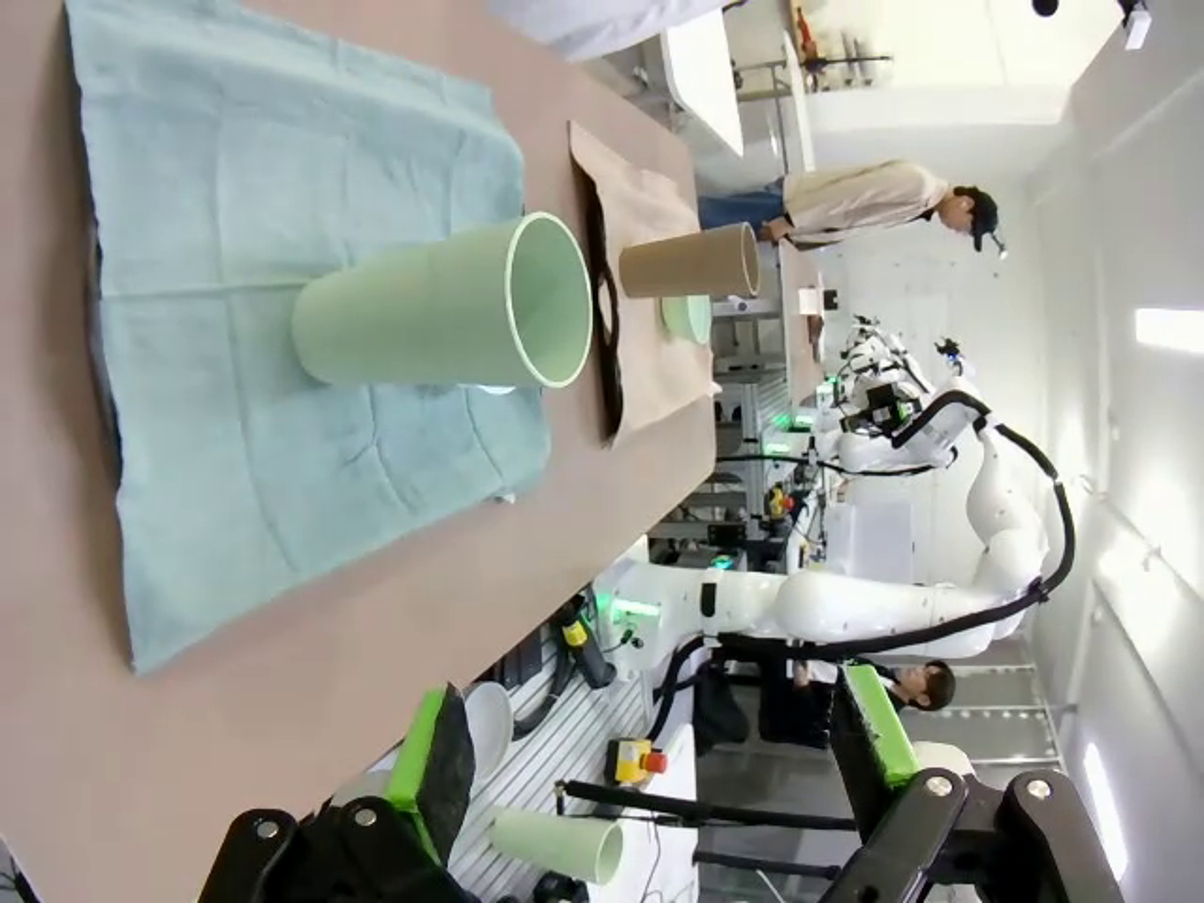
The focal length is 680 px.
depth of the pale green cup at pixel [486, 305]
Roughly 11.6 inches from the viewpoint.
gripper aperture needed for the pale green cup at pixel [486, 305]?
I'd say 2.8 inches.
